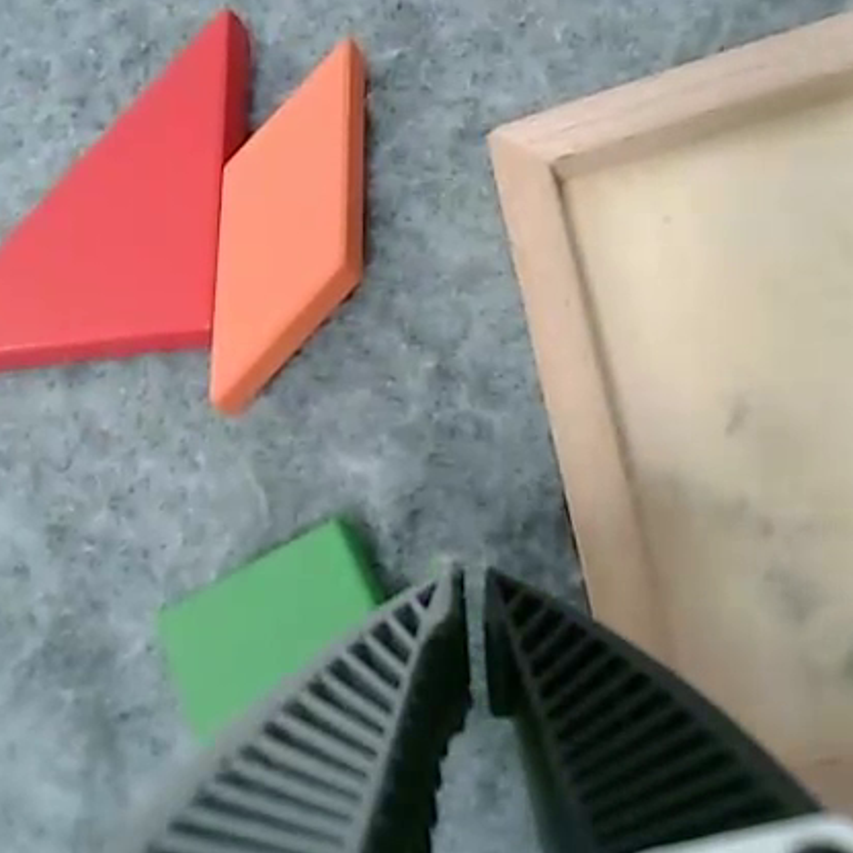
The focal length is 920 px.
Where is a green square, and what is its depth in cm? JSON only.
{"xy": [263, 618], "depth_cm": 14.6}
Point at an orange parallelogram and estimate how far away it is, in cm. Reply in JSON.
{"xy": [292, 216], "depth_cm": 16.2}
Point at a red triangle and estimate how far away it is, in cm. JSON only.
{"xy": [117, 259], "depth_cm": 16.8}
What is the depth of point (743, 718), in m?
0.138
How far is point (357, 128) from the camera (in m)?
0.167
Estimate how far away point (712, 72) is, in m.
0.159
